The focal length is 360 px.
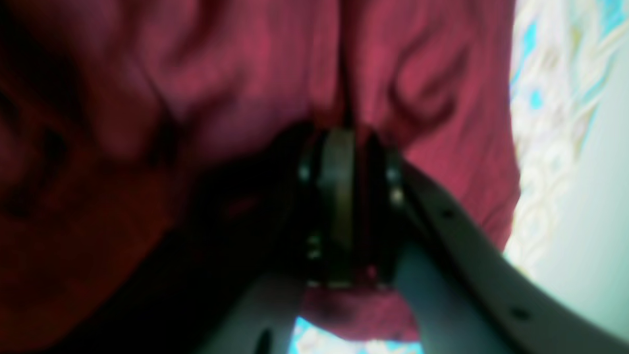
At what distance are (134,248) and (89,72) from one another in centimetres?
4.6

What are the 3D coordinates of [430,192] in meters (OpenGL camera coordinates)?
(0.028, -0.004, -0.084)

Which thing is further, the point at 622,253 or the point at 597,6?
the point at 622,253

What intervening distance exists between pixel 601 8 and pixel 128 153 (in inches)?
9.67

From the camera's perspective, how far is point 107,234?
10.3 centimetres

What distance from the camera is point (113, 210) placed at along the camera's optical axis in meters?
0.103

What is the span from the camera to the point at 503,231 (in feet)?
0.577

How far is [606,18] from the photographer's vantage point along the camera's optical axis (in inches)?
7.54

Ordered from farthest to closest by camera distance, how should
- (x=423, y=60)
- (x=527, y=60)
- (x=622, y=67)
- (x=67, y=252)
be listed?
(x=622, y=67), (x=527, y=60), (x=423, y=60), (x=67, y=252)

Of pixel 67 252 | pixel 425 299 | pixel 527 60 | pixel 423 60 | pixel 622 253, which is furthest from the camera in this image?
pixel 622 253

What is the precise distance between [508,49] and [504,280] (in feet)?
0.411

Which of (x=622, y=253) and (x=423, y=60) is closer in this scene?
(x=423, y=60)

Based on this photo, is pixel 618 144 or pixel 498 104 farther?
pixel 618 144

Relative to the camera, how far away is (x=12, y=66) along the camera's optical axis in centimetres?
8.9

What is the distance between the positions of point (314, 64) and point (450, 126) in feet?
0.200

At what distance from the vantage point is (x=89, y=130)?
97mm

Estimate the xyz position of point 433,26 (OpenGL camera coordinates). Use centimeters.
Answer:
(4.3, 5.5, -12.7)

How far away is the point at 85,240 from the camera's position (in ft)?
0.334

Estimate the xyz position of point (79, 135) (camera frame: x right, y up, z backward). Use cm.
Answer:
(-5.8, 1.0, -9.6)

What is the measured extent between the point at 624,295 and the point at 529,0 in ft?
0.966

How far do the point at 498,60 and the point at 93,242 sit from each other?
157mm

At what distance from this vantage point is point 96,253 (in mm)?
103

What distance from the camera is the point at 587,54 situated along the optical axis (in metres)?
0.191
